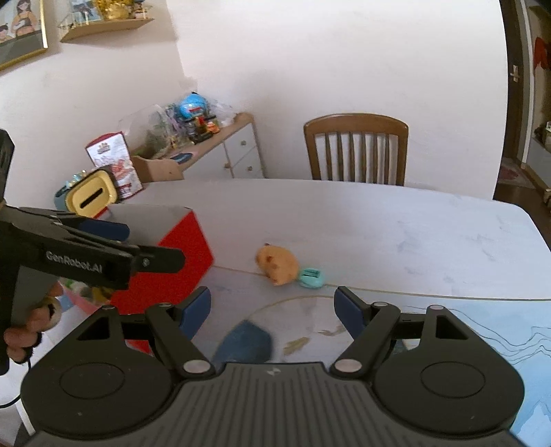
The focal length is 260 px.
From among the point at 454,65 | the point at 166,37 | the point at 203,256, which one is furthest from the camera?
the point at 166,37

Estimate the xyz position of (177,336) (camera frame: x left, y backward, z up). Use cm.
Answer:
(2.9, -6.9, -3.2)

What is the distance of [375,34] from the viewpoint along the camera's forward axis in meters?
0.77

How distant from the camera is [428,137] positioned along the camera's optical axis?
96.5 cm

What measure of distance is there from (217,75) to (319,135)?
620 millimetres

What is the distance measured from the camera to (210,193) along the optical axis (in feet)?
2.18

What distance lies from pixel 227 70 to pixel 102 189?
0.85 meters

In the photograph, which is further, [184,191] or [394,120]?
[394,120]

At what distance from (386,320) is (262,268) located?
0.30m

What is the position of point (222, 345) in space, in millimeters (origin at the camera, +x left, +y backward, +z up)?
(65, -307, -151)

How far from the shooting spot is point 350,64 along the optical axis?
904 mm

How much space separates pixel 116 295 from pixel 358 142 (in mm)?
1070

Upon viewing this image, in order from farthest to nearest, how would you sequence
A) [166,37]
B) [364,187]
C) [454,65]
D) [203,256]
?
[166,37]
[454,65]
[364,187]
[203,256]

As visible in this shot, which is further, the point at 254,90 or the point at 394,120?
the point at 254,90

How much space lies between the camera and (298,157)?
129.1 centimetres

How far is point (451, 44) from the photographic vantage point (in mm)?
657

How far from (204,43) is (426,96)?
1.09 meters

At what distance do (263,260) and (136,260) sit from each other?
0.792 feet

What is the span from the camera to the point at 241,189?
64.2 centimetres

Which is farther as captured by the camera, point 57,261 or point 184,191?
point 184,191

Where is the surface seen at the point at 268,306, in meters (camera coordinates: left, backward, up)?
(0.006, -0.347, -0.107)

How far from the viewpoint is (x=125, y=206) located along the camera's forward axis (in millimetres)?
464

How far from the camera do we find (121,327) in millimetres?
68
